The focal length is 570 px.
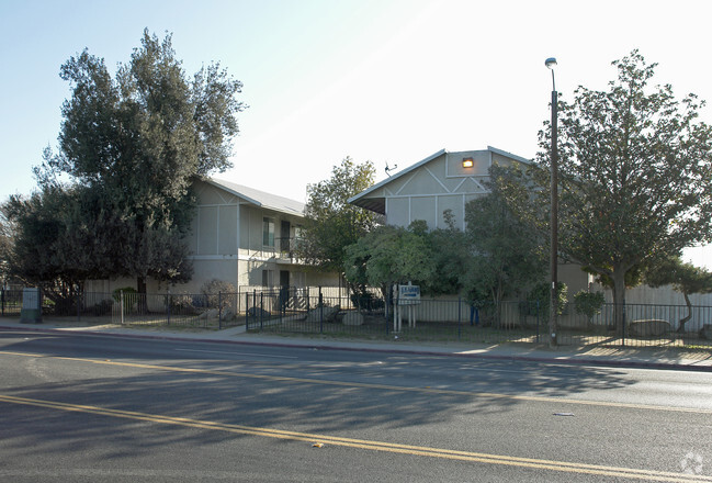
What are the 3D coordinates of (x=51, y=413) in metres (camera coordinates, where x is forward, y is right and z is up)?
(8.12, -4.37, -2.46)

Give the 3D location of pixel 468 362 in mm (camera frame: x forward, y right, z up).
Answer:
(15484, 3091, -3317)

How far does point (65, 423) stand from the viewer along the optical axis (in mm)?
7574

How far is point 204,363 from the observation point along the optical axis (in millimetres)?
13461

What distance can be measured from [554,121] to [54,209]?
2379 centimetres

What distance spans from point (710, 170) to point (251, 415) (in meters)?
18.0

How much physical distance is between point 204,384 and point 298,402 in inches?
94.2

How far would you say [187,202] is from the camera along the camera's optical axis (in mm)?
31703

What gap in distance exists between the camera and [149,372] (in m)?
11.8

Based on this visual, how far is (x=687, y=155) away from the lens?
19.1m

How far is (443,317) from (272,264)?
13168mm

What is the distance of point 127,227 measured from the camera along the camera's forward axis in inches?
1129

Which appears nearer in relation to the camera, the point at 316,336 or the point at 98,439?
the point at 98,439

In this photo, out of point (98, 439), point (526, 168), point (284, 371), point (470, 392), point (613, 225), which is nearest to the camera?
point (98, 439)

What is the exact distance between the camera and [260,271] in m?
34.5

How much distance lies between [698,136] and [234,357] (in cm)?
1677

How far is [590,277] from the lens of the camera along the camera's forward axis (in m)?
27.6

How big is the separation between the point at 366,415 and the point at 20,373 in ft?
25.5

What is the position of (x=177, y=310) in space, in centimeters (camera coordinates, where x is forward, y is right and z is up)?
(2822, -892, -342)

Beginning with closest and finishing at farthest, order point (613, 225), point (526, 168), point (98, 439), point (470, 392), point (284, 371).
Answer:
1. point (98, 439)
2. point (470, 392)
3. point (284, 371)
4. point (613, 225)
5. point (526, 168)

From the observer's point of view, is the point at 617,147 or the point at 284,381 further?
the point at 617,147

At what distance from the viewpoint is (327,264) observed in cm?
3081

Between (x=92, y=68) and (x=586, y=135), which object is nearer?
(x=586, y=135)
